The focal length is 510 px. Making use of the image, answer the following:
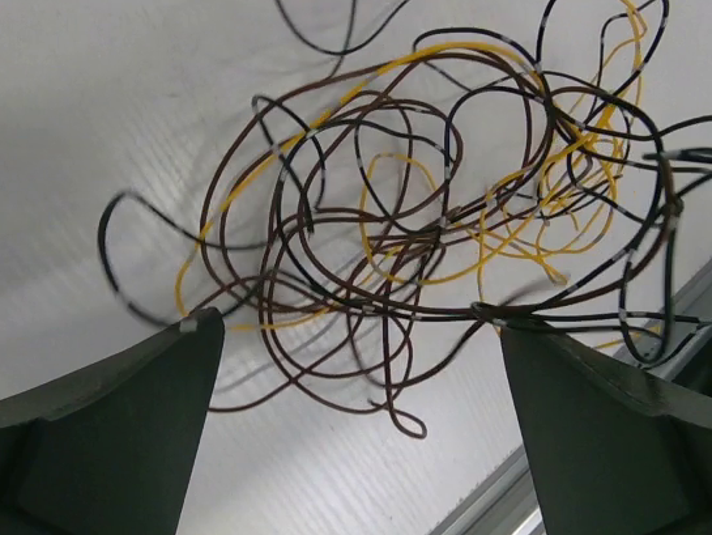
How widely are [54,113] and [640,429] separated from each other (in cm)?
17.9

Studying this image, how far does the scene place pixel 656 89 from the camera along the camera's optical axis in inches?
11.44

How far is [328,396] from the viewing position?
8.55 inches

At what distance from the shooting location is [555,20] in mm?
251

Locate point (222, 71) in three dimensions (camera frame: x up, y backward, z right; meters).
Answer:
(0.070, -0.184, -0.048)

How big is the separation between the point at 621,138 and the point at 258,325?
219mm

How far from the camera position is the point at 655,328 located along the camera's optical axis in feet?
1.03

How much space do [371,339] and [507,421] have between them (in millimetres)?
97

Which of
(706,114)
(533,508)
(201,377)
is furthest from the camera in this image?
(706,114)

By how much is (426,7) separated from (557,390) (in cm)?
17.7

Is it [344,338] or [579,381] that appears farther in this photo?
[344,338]

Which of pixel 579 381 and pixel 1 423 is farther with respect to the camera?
pixel 579 381

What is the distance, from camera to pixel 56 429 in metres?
0.07

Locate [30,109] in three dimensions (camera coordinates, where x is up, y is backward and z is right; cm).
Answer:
(4.9, -15.9, -10.1)

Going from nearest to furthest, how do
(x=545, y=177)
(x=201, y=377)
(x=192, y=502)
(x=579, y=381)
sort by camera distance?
(x=579, y=381), (x=201, y=377), (x=192, y=502), (x=545, y=177)

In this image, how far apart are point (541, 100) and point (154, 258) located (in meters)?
0.19

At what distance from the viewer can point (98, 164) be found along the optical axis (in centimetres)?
16.9

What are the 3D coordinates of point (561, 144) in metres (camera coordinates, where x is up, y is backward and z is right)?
(0.063, -0.259, 0.105)

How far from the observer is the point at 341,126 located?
20.6cm

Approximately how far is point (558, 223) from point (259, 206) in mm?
160

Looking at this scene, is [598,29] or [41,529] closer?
[41,529]

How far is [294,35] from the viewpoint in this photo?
0.19m

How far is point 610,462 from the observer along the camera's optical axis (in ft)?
0.27
